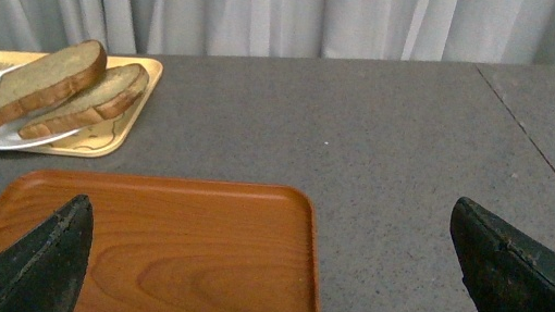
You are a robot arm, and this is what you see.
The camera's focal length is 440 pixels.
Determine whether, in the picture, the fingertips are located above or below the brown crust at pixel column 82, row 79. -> below
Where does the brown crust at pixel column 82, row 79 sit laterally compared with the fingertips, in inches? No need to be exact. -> left by 7 inches
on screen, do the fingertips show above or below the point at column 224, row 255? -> above
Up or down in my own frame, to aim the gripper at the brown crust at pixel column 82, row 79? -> down
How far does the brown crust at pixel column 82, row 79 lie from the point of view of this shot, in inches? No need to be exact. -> around 19 inches
